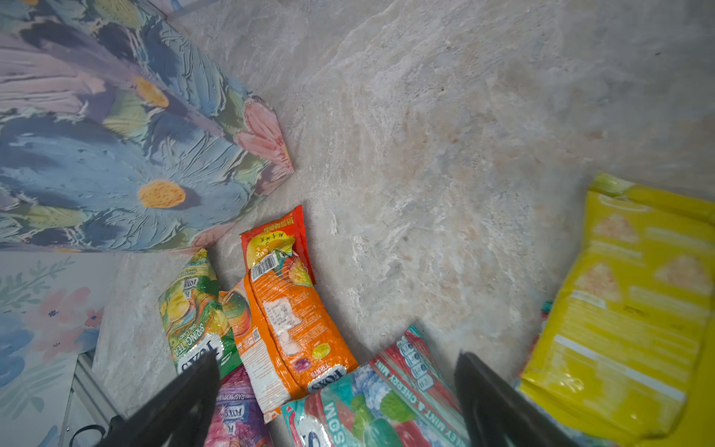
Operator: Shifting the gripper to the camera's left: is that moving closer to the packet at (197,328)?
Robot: yes
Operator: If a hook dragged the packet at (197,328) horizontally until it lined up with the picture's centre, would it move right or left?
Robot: right
